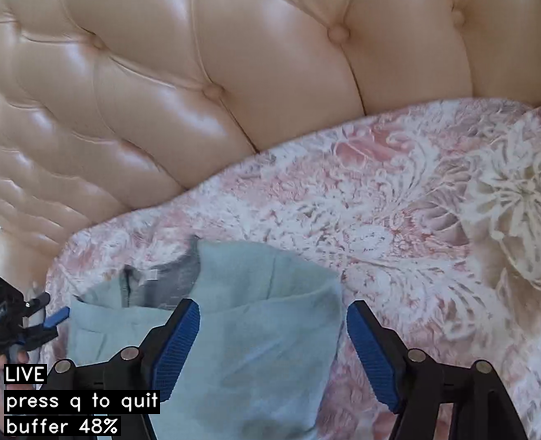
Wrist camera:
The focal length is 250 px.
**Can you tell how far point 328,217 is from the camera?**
As far as I can tell, point 328,217 is 17.4 centimetres from the camera.

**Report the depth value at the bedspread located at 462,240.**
Relative to the camera, the bedspread located at 462,240 sits at a depth of 11.8 centimetres.

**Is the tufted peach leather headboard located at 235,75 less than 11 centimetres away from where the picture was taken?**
nope

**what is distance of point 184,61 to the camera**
The depth of point 184,61 is 19.4 centimetres.

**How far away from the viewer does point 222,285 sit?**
From the viewpoint of this photo, point 222,285 is 16.7 centimetres away.

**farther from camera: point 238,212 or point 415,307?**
In terms of distance to the camera, between point 238,212 and point 415,307 the larger belongs to point 238,212.

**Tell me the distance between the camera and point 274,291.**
Relative to the camera, point 274,291 sits at a depth of 14.7 centimetres.

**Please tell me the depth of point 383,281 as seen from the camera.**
The camera sees point 383,281 at a depth of 13.1 centimetres.

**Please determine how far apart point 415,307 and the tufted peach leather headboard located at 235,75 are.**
The real-world distance between point 415,307 and the tufted peach leather headboard located at 235,75 is approximately 23.7 centimetres.

